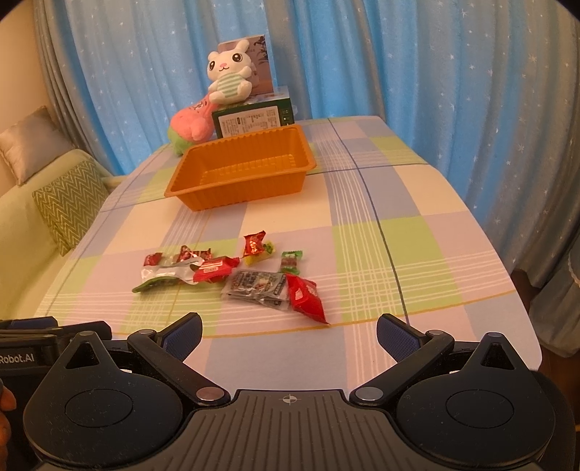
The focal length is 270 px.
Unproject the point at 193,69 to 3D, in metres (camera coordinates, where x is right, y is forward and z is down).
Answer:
(-0.378, 0.852, -0.717)

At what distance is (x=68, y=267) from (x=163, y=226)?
0.813 ft

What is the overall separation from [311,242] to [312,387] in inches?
8.22

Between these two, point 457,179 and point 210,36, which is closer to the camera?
point 210,36

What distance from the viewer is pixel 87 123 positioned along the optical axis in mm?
1120

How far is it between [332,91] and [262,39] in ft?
1.183

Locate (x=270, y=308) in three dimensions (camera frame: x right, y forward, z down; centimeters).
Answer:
(-2.2, 31.7, 6.9)

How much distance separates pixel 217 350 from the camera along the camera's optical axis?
282 millimetres

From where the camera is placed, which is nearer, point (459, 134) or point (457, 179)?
point (459, 134)

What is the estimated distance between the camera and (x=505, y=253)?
984mm

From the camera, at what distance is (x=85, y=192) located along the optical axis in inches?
42.29

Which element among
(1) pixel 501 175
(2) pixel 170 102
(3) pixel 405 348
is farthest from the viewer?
(2) pixel 170 102

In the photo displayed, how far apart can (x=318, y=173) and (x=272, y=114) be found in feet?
0.733

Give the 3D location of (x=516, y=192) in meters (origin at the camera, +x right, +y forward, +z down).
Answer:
(0.945, 0.813, -0.240)

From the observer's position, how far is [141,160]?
1296mm

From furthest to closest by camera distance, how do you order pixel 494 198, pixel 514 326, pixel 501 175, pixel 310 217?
pixel 494 198, pixel 501 175, pixel 310 217, pixel 514 326

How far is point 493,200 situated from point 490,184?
0.082 meters

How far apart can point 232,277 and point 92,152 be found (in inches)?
62.37

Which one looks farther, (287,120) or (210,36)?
(210,36)

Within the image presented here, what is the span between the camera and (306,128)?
769mm

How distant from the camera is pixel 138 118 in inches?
43.41

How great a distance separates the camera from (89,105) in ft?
3.453

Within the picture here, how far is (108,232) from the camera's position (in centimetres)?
50.5
